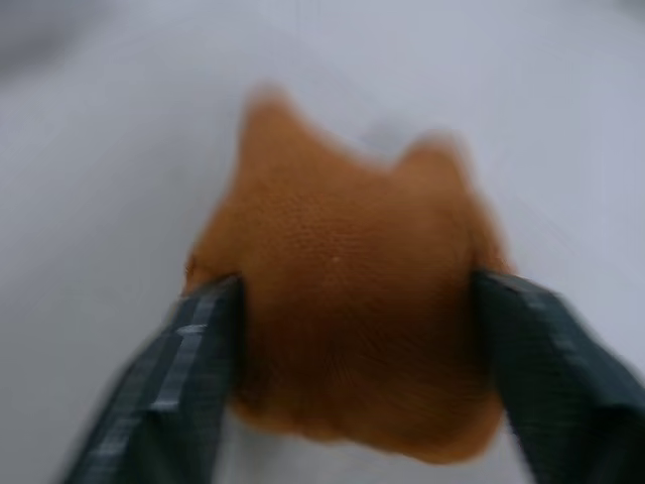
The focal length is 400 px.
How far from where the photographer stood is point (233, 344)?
3.37 inches

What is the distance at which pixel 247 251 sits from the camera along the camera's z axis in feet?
0.316

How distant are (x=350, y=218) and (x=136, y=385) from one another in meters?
0.057

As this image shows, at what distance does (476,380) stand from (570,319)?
0.027 metres

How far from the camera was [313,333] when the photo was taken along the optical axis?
8.8 centimetres

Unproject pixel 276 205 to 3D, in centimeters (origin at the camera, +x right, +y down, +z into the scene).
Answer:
(-1.0, -0.9, 9.8)

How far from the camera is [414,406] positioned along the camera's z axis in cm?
8.7

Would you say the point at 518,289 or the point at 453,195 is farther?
the point at 453,195

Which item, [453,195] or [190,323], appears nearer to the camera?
[190,323]

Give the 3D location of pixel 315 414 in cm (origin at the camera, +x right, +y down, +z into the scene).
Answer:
(0.0, 3.9, 8.9)

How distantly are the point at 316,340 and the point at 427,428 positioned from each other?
3.2cm

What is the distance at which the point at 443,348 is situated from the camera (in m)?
0.088

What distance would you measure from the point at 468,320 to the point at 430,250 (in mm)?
18

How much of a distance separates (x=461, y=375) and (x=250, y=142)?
83 millimetres

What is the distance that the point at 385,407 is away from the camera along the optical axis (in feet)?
0.284

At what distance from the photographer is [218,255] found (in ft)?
0.326

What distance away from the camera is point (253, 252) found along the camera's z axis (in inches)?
3.76

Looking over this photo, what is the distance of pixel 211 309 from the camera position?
0.250 ft

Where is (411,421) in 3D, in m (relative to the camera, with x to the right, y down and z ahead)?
(0.021, 0.040, 0.088)
